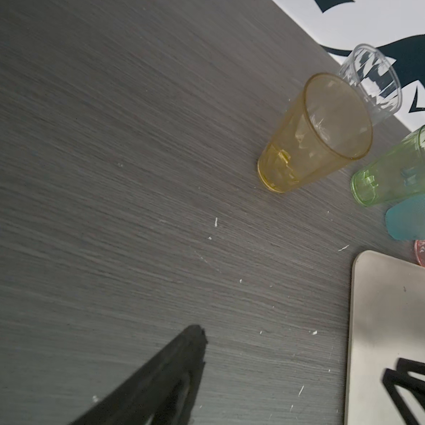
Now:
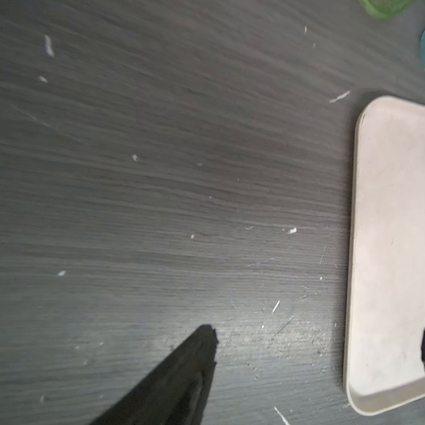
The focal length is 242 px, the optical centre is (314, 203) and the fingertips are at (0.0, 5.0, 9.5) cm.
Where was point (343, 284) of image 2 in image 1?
[343, 376]
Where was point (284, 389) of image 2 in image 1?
out of view
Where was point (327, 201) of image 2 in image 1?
[335, 313]
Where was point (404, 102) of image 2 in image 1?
[379, 253]
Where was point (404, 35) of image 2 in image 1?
[376, 214]
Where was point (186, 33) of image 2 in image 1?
[274, 215]
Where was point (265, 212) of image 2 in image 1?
[300, 318]
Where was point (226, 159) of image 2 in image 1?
[284, 283]
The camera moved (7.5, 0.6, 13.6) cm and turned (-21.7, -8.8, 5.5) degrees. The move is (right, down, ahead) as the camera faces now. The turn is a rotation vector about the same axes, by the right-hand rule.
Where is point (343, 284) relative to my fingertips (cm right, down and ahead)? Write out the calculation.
Match in image 1: (343, 376)
Lens distortion: small
Without the rotation = (343, 376) rotated by (21.7, 8.8, -5.5) degrees = (384, 261)
Parallax in x = 384 - 343 = 41 px
Pixels from centre = 384 - 314 = 70 px
Depth = (focal length × move right - pixels from centre × move ahead) / parallax = (242 × 7.5 - 70 × 13.6) / 41 = (1815 - 952) / 41 = 863 / 41 = 21.0 cm
Right of the camera ≈ 2.5 cm
Down from the camera ≈ 6.6 cm
Offset = (right, down, depth) - fingertips = (2.5, 6.6, 21.0) - (0.0, 5.0, 9.5) = (2.5, 1.6, 11.5) cm
Is that point where the fingertips would close? no
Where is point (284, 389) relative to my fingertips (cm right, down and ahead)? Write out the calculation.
Match in image 1: out of view, so can't triangulate
Depth ≈ 19.3 cm
Right of the camera ≈ -2.4 cm
Down from the camera ≈ 13.9 cm
Offset = (right, down, depth) - fingertips = (-2.4, 13.9, 19.3) - (0.0, 5.0, 9.5) = (-2.4, 8.9, 9.8) cm
Is that point where the fingertips would close? no
